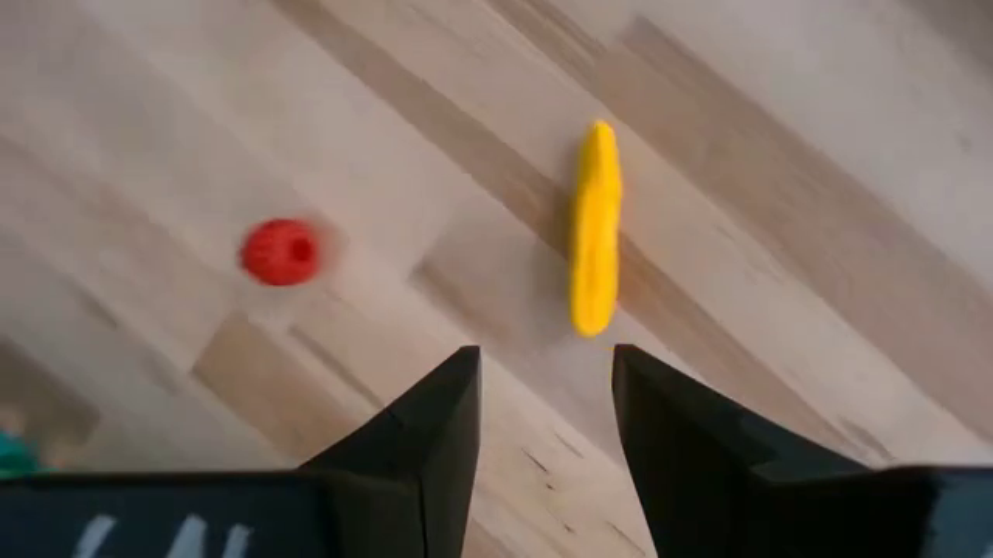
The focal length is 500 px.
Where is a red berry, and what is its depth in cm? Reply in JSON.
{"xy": [281, 248], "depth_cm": 16.2}
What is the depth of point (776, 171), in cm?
15.1
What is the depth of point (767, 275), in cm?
15.8
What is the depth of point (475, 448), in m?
0.094
